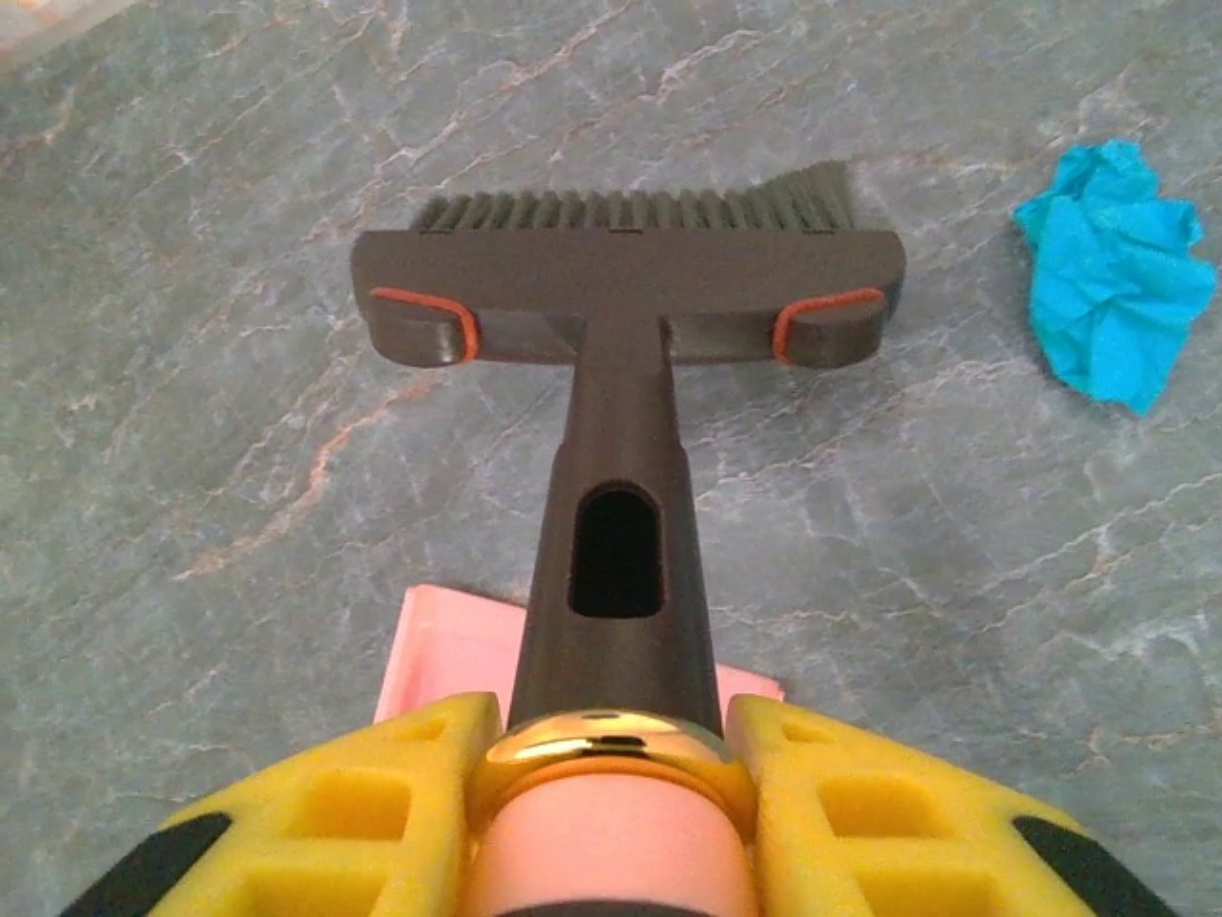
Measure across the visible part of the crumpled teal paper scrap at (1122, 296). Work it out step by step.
True size ≈ 7.9 cm
Opposite edges: (1100, 146), (1140, 414)
Size in pixels = √((1140 − 1100)² + (414 − 146)²) = 271 px
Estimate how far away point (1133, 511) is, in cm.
21.3
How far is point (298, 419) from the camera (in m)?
0.34
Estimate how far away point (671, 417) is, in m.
0.13
